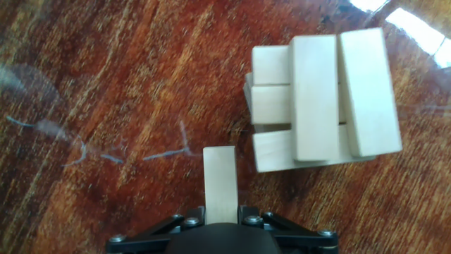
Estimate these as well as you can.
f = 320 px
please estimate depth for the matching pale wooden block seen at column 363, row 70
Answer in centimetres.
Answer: Roughly 19.2 cm from the viewpoint.
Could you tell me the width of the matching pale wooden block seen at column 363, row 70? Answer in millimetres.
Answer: Probably around 28 mm.
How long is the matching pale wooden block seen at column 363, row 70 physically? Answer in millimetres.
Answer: It comes to about 74 mm.
